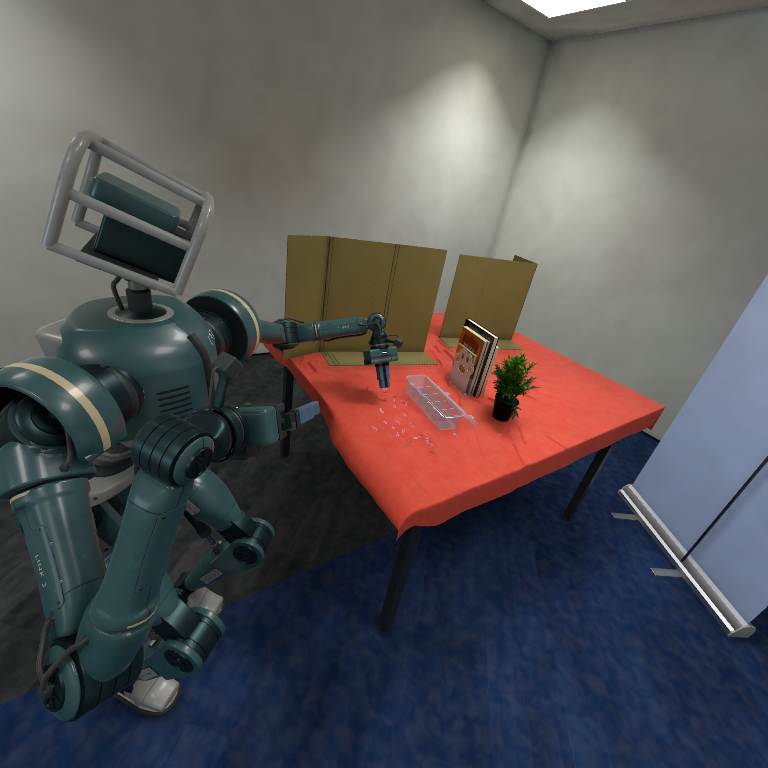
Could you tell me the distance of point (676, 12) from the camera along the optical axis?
2382mm

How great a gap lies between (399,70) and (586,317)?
2345 mm

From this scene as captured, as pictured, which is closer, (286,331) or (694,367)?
(286,331)

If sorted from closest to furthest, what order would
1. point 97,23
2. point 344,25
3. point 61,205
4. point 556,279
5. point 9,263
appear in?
point 61,205
point 97,23
point 9,263
point 344,25
point 556,279

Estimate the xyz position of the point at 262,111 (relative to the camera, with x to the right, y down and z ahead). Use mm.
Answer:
(-736, -1651, 2310)

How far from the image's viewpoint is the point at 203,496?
1.028m

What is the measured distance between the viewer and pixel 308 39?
226.1 cm

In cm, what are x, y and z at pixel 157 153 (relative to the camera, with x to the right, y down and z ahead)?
(-127.2, -129.4, 214.1)

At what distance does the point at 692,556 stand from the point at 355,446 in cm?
184.7

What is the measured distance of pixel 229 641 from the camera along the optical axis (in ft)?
4.189

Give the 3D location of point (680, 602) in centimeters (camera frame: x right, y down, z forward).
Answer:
(132.2, 97.4, 170.0)

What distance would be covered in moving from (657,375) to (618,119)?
1.924 meters

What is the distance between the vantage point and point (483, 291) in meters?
1.900

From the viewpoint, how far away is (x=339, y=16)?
2.288 meters

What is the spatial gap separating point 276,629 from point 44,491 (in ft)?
3.685

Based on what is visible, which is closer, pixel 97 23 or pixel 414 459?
pixel 414 459

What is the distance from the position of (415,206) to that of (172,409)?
3.026 metres

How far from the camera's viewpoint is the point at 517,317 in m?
2.042

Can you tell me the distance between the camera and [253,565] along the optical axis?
1.124m

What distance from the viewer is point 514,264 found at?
1873 mm

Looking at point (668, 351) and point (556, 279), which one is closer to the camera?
point (668, 351)

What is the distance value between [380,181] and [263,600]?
2.835 meters

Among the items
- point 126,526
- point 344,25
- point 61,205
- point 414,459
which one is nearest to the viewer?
point 126,526
